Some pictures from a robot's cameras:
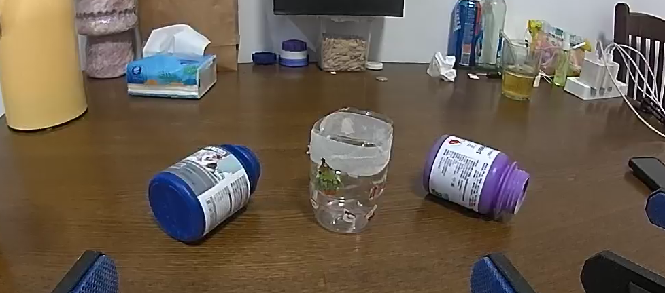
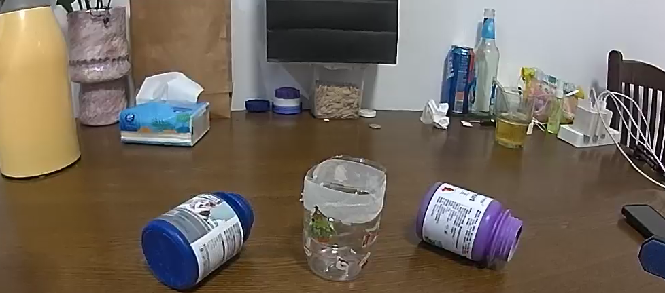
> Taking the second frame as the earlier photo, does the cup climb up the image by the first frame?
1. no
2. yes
2
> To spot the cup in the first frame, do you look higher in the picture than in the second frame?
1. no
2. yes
2
